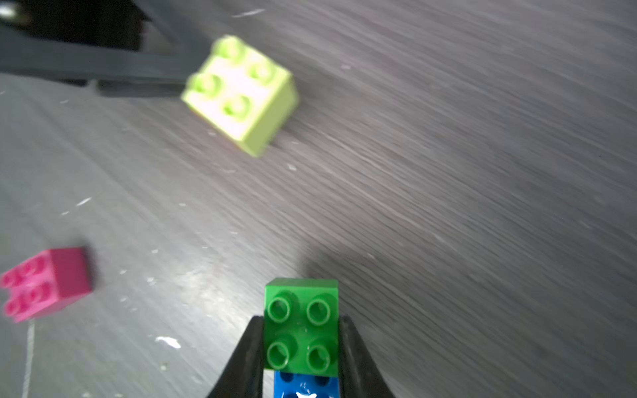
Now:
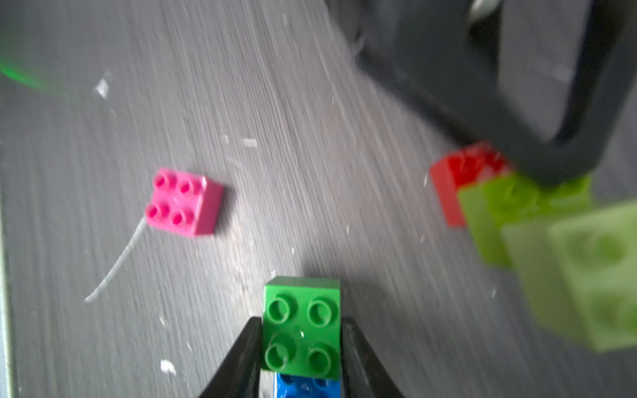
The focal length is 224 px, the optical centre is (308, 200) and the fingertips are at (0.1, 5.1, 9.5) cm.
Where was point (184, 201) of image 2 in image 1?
[38, 279]
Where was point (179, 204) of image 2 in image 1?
[34, 284]
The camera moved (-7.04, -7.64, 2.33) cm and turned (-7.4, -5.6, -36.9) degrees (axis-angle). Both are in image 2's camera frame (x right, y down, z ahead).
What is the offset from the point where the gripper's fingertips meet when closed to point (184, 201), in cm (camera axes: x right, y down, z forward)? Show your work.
In image 1: (38, 279)
Lens distortion: small
With the camera's turn undone = (38, 279) rotated by (7.4, 5.6, 36.9) degrees = (97, 91)
Parallax in y = 91 − 201 = -110 px
Pixels from centre = 91 − 200 = -109 px
Depth = (focal length × move down − pixels from centre × move ahead) ÷ parallax = (224 × (-7.64) − (-109) × 2.33) ÷ (-110) = (-1711.36 − (-253.97)) ÷ (-110) = -1457.39 ÷ (-110) = 13.2 cm
Right of the camera = (x − centre x) × depth ÷ focal length = (184 − 308) × 13.2 ÷ 224 = -7.3 cm
Down from the camera = (y − centre y) × depth ÷ focal length = (201 − 200) × 13.2 ÷ 224 = 0.1 cm
Offset = (right, down, depth) − fingertips = (-7.3, 0.1, 13.2) − (0.1, 5.1, 9.5) = (-7.4, -5.0, 3.7) cm
Would the fingertips close on that exact spot? no
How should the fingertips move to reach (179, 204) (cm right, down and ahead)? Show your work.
In image 1: (34, 284)
Lens distortion: small
With the camera's turn undone = (34, 284) rotated by (7.4, 5.6, 36.9) degrees = (92, 92)
Parallax in y = 92 − 204 = -112 px
Pixels from centre = 92 − 200 = -108 px
Depth = (focal length × move down − pixels from centre × move ahead) ÷ parallax = (224 × (-7.64) − (-108) × 2.33) ÷ (-112) = (-1711.36 − (-251.64)) ÷ (-112) = -1459.72 ÷ (-112) = 13.0 cm
Right of the camera = (x − centre x) × depth ÷ focal length = (179 − 308) × 13.0 ÷ 224 = -7.5 cm
Down from the camera = (y − centre y) × depth ÷ focal length = (204 − 200) × 13.0 ÷ 224 = 0.2 cm
Offset = (right, down, depth) − fingertips = (-7.5, 0.2, 13.0) − (0.1, 5.1, 9.5) = (-7.6, -4.9, 3.5) cm
Would the fingertips close on that exact spot? no
